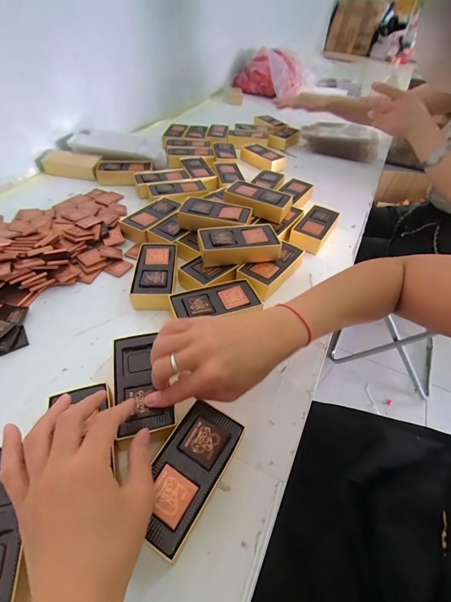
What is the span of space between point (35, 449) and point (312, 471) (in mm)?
356

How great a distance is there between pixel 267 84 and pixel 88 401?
146.0 cm

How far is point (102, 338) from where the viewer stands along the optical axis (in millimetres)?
382

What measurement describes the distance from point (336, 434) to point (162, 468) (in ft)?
1.042

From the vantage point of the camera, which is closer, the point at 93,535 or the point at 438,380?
the point at 93,535

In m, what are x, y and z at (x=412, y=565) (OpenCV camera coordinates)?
(0.196, 0.276, 0.316)

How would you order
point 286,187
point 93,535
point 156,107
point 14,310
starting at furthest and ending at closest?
point 156,107 > point 286,187 > point 14,310 > point 93,535

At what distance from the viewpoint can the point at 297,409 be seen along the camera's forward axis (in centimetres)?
32.9

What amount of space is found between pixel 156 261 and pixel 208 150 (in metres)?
0.466

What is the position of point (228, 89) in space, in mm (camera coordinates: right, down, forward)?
(14, -860, 1231)

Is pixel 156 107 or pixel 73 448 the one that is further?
pixel 156 107

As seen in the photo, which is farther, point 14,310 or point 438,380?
point 438,380

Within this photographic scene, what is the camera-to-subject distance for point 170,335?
276 millimetres

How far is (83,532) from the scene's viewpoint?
0.597 feet

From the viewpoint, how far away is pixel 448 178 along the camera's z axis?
0.682 metres

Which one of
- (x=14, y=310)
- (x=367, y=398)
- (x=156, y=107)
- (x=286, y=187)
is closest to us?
(x=14, y=310)

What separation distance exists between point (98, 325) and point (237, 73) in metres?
1.493

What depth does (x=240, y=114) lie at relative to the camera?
126.6 cm

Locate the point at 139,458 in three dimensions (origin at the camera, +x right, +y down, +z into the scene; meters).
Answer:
(-0.067, 0.123, 0.236)

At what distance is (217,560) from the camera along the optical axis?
240 mm

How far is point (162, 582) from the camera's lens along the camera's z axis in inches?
9.07

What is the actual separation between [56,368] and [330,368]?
3.709 feet

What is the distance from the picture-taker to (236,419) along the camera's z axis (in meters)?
0.317
